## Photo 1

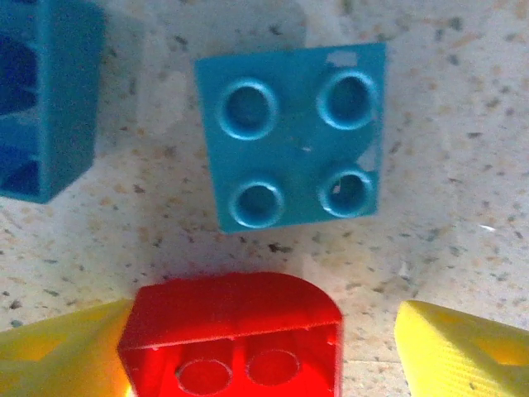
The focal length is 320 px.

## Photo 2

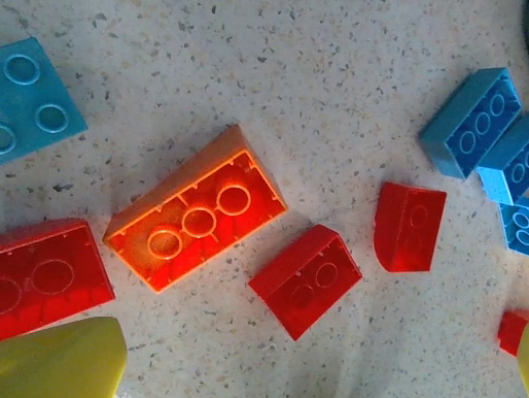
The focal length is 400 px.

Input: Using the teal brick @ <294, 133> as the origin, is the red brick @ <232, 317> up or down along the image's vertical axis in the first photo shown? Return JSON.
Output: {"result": "down"}
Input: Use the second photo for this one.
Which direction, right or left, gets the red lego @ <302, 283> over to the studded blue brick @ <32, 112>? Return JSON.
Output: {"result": "left"}
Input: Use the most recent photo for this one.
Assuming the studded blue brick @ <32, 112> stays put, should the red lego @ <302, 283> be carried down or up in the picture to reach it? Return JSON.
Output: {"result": "up"}
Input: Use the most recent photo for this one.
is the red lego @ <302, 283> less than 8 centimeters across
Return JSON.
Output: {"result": true}
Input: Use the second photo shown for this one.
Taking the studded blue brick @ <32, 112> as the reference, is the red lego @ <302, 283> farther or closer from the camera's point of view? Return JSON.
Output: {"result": "farther"}
